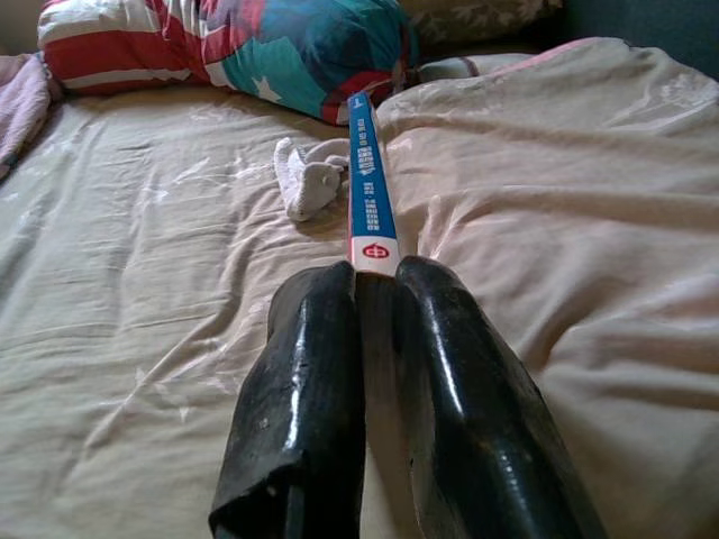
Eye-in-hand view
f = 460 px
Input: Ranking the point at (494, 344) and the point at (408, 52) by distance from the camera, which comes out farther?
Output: the point at (408, 52)
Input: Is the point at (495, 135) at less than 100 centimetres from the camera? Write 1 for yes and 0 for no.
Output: 1
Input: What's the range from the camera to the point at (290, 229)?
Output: around 59.9 centimetres
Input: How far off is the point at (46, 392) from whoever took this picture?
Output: around 45.2 centimetres
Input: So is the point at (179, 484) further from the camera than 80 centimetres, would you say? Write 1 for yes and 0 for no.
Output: 0
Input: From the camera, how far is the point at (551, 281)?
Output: around 32.6 centimetres
